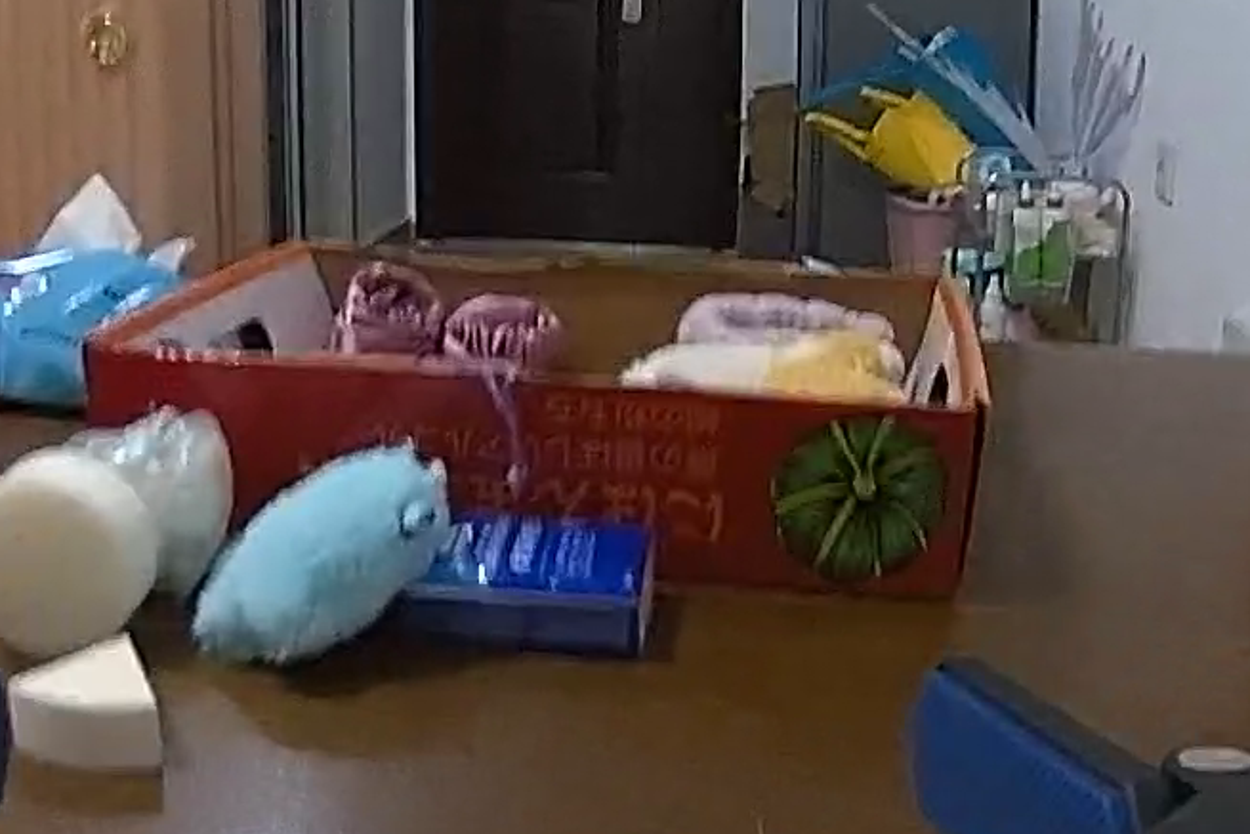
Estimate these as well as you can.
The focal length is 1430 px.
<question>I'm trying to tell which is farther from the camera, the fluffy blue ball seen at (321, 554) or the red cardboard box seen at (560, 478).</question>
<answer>the red cardboard box</answer>
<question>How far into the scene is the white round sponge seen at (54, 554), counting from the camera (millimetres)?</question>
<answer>approximately 407 millimetres</answer>
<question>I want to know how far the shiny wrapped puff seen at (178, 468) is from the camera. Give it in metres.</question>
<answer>approximately 0.444 metres</answer>
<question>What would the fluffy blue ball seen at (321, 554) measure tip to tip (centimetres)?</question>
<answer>approximately 9.0 centimetres</answer>
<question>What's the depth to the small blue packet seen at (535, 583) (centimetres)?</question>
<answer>approximately 41.9 centimetres</answer>
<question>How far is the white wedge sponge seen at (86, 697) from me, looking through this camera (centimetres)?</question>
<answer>approximately 35.3 centimetres</answer>
